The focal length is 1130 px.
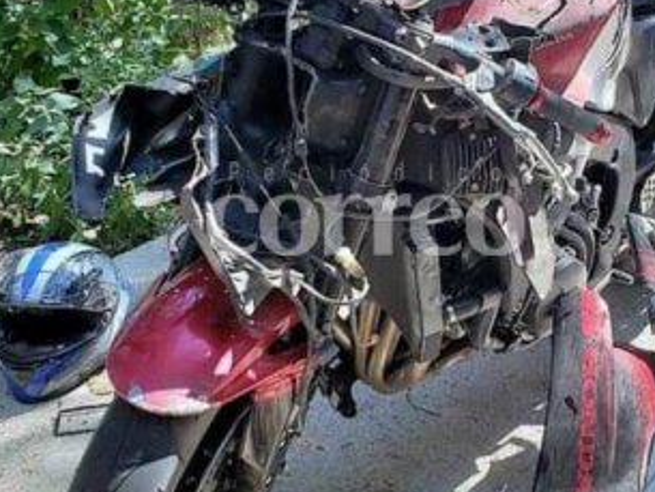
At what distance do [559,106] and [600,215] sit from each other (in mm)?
824

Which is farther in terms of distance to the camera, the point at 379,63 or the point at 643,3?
the point at 643,3

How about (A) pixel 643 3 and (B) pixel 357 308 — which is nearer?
(B) pixel 357 308

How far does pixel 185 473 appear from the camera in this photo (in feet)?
7.08

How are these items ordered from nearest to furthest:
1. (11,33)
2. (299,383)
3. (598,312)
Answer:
(299,383)
(598,312)
(11,33)

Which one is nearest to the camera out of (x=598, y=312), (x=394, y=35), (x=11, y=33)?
(x=394, y=35)

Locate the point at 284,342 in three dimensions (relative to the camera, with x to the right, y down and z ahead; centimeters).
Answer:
(-8, 18, 211)

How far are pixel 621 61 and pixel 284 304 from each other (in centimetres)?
107

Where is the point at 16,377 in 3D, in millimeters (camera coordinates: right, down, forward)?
(-906, 381, 3340)

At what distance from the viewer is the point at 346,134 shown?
1.97 metres

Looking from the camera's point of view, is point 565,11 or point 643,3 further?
point 643,3

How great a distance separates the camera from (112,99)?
6.56 feet

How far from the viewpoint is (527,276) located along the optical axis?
230cm

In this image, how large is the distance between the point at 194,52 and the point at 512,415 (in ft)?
7.22

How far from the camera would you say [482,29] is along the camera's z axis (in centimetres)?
199

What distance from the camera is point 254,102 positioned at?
2.02m

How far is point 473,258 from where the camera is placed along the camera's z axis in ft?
7.51

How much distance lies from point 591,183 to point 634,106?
22 centimetres

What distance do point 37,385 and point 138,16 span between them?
1598mm

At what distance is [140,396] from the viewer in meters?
1.95

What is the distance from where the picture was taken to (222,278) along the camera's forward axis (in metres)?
1.89

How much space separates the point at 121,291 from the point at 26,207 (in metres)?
1.18

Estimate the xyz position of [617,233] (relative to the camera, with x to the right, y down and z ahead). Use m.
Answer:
(0.74, -0.03, 2.84)
